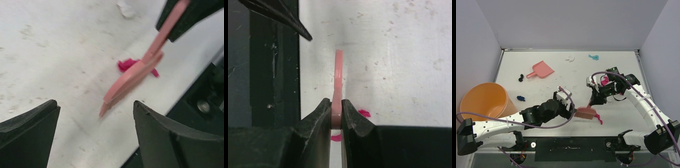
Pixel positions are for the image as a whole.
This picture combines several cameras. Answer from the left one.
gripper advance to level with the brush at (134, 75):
2.0 inches
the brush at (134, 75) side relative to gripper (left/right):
Right
